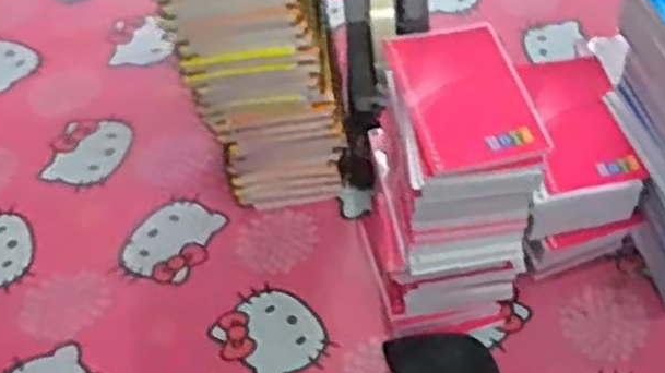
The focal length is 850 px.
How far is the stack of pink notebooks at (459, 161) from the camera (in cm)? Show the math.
Opposite edges: (465, 26), (453, 330)
Physical size ≈ 22.9 cm
Apparent size = √((465 − 453)² + (330 − 26)²) = 304 px
Distance from the camera = focal length × physical size ÷ apparent size = 850 × 22.9 ÷ 304 = 64.0 cm
